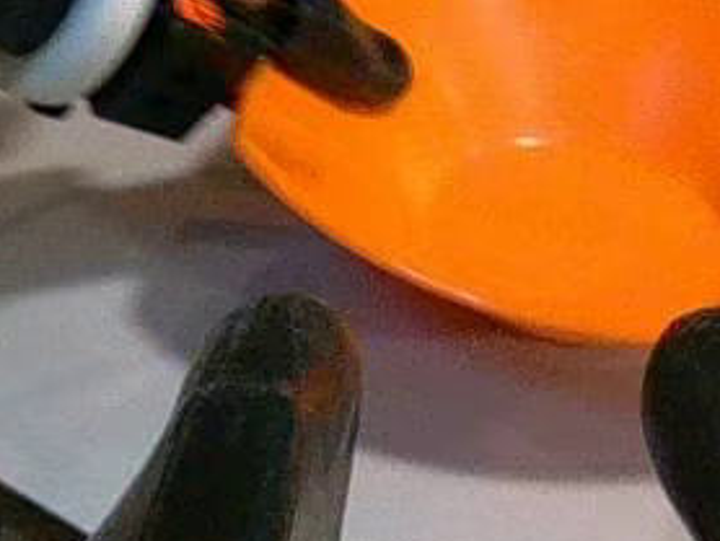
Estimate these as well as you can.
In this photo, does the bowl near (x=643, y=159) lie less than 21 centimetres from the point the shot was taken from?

No.

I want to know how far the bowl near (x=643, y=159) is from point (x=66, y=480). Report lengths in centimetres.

20.4 centimetres.

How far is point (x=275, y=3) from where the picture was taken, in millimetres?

254 millimetres.

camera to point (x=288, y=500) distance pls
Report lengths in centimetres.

6.8 centimetres.

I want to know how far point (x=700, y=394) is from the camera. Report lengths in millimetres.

87 millimetres.

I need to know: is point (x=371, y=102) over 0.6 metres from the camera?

No.

